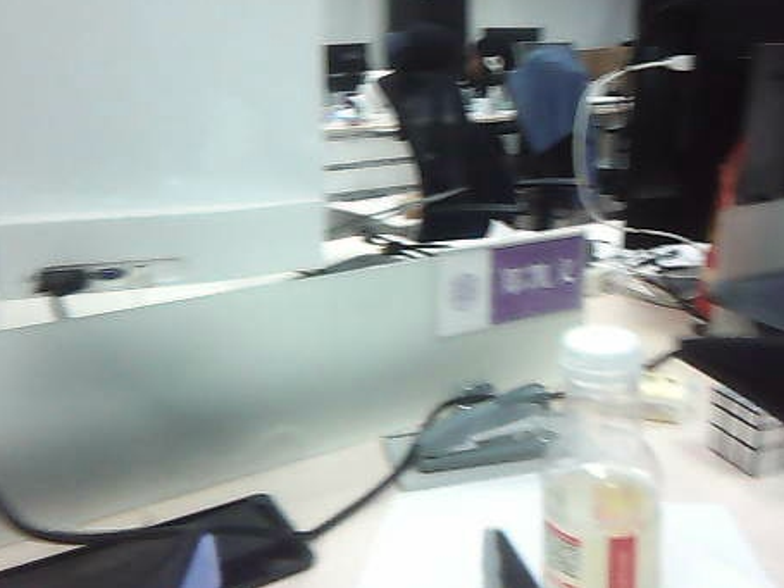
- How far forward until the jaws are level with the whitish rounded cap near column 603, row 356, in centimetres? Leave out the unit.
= 25.5
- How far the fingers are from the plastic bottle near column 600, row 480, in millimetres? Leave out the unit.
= 331
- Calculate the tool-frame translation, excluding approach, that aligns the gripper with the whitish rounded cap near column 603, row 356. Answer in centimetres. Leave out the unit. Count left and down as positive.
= (-10.0, 17.2)
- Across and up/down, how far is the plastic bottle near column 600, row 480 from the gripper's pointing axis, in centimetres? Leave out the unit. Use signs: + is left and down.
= (-9.8, 22.5)
